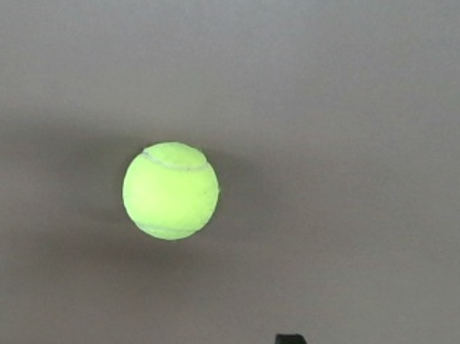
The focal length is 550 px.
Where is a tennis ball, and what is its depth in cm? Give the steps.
Position in the image: (170, 189)
Endpoints: (170, 142), (170, 239)
Apparent size = 239 − 142 = 97 px
Real size ≈ 6.5 cm
Distance = focal length × real size ÷ apparent size = 550 × 6.5 ÷ 97 = 36.9 cm
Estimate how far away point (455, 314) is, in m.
0.42
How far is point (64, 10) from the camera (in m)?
0.39
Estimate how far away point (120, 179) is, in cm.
41.1
